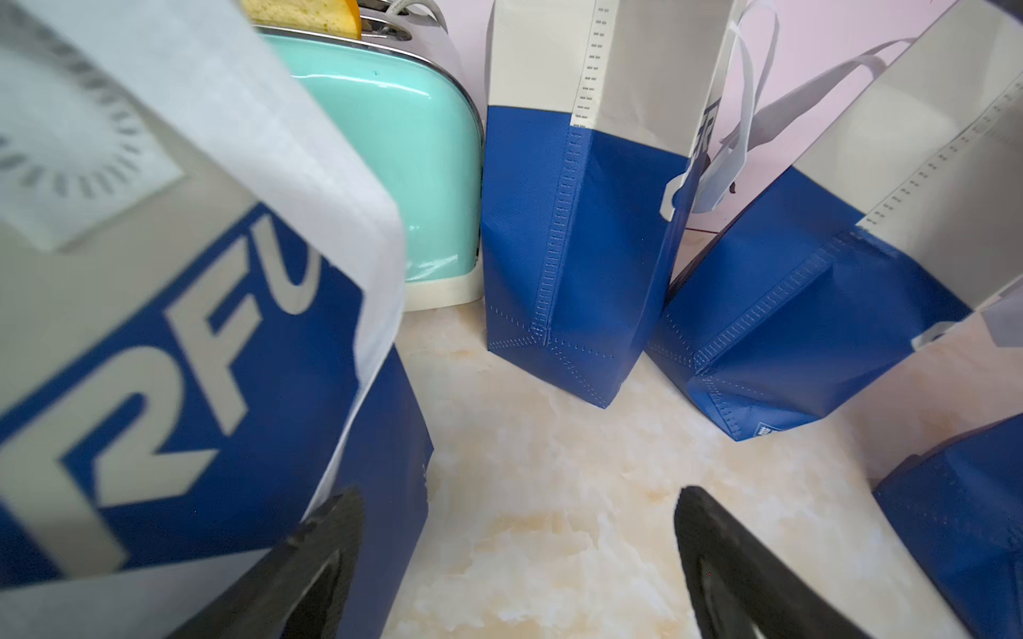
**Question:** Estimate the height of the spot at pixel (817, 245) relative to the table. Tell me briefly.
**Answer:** Measured up from the table, the spot at pixel (817, 245) is at 15.5 cm.

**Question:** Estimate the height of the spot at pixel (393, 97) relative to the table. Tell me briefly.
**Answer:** Relative to the table, the height of the spot at pixel (393, 97) is 16.8 cm.

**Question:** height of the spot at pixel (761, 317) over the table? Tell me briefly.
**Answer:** Measured up from the table, the spot at pixel (761, 317) is at 10.2 cm.

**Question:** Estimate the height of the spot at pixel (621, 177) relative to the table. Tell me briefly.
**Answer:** The spot at pixel (621, 177) is 17.4 cm above the table.

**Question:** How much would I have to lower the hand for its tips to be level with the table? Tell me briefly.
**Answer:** The fingertips are 15.3 cm off the table.

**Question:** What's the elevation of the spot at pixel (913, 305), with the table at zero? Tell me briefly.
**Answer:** Measured up from the table, the spot at pixel (913, 305) is at 15.4 cm.

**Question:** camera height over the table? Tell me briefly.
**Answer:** The lens's height over the table is 25.6 cm.

